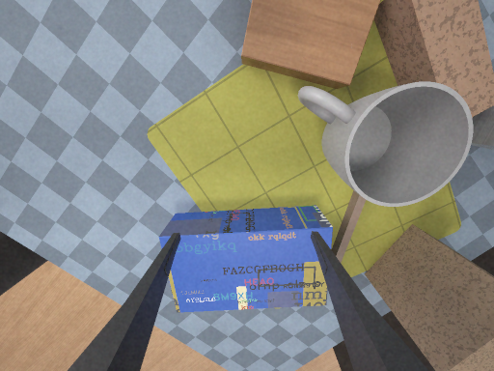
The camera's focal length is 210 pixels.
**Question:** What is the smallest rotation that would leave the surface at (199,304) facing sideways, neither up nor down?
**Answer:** 90 deg

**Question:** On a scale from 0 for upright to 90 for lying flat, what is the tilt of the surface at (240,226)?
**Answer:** 0 deg

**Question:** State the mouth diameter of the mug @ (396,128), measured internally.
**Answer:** 8 centimetres

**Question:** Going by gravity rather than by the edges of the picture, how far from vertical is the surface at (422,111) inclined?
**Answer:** 6 deg

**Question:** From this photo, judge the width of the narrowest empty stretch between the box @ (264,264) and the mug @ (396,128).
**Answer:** 4 centimetres

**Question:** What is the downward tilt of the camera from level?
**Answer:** 71 deg

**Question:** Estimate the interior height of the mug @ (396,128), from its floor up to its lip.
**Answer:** 7 centimetres

